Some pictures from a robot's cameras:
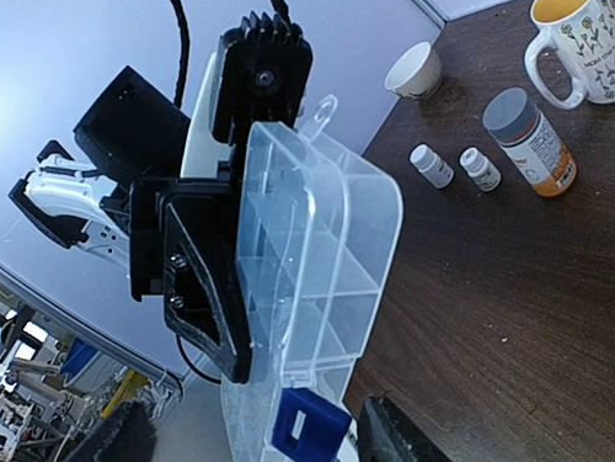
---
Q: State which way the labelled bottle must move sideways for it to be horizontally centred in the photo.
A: left
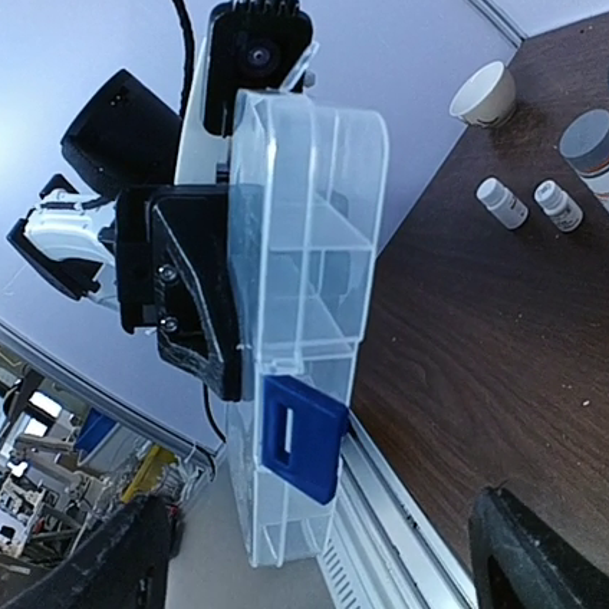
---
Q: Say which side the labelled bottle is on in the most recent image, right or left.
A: right
